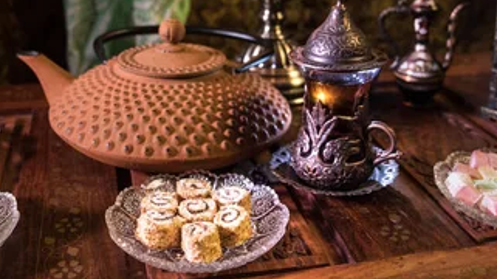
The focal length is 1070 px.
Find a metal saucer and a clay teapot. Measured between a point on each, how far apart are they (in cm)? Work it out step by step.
Metal saucer: pixel (366, 188), depth ≈ 82.0 cm
Clay teapot: pixel (163, 106), depth ≈ 82.5 cm
Difference in the image plane ≈ 16.7 cm
Depth difference = 82.5 - 82.0 = 0.5 cm
Distance = √(difference in the image plane² + depth difference²) = √(16.7² + 0.5²) = 16.7 cm
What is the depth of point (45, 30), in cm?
124.2
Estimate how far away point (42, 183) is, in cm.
84.6
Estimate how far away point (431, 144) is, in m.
0.912
